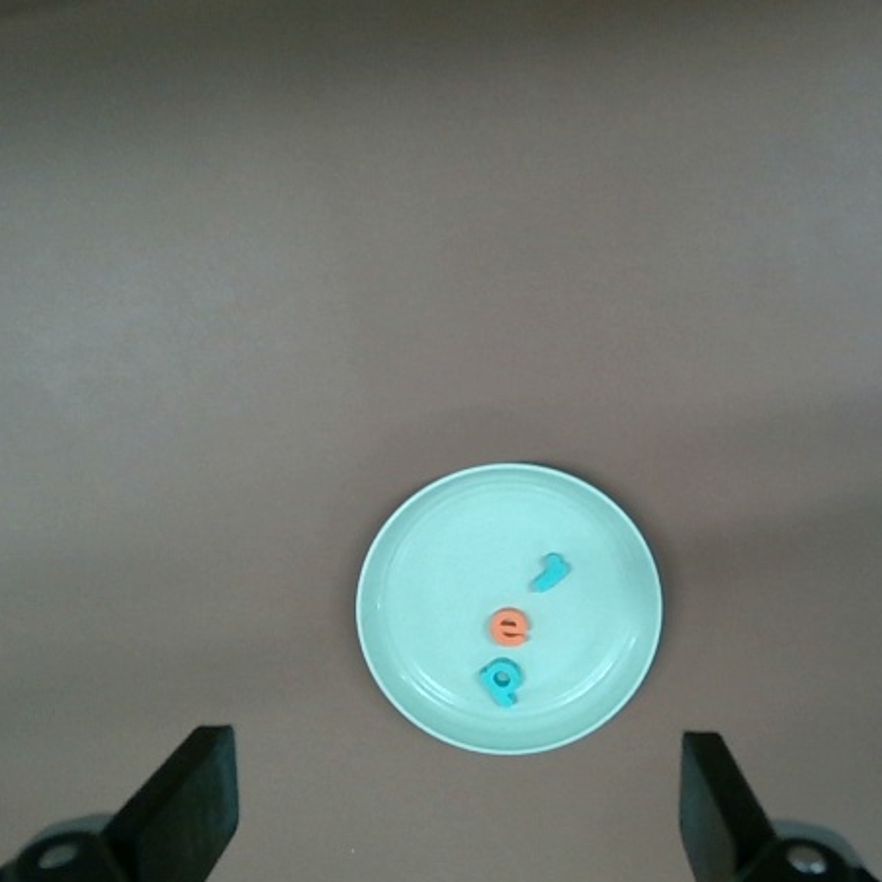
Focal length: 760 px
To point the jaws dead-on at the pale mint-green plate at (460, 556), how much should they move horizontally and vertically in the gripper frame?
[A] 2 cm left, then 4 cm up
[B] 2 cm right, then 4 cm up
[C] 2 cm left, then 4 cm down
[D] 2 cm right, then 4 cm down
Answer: C
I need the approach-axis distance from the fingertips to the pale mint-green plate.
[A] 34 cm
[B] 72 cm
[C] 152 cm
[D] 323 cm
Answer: A
